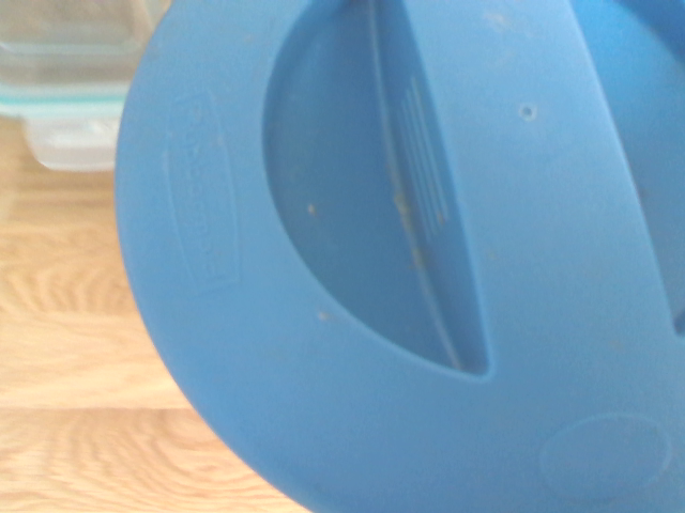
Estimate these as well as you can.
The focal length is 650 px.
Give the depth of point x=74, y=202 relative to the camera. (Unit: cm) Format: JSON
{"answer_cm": 37.1}
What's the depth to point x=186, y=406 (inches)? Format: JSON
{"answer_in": 13.6}
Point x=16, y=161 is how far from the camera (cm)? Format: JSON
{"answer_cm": 37.5}
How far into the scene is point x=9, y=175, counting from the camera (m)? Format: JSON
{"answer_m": 0.373}
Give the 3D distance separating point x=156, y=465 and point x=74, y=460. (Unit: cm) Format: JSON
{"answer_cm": 4.2}
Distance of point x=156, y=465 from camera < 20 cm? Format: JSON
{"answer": false}
